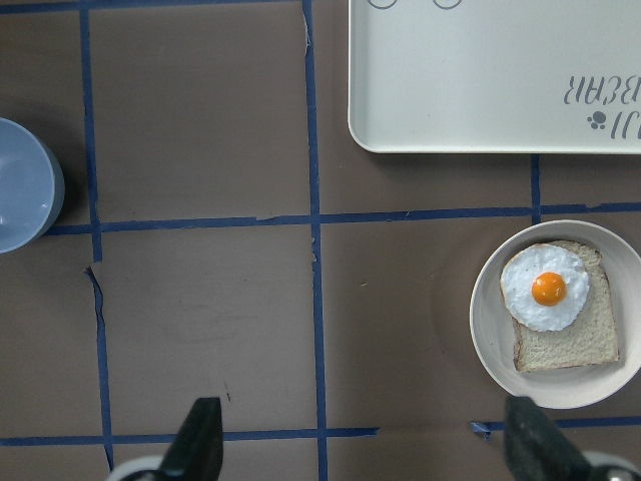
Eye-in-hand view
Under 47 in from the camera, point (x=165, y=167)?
Yes.
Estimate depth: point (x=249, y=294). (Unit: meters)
~0.512 m.
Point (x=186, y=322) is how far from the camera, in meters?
~0.514 m.
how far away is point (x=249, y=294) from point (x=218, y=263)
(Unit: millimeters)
~48 mm.
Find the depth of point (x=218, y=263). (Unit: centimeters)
~51.0 cm.
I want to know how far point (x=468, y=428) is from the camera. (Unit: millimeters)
~517 mm.
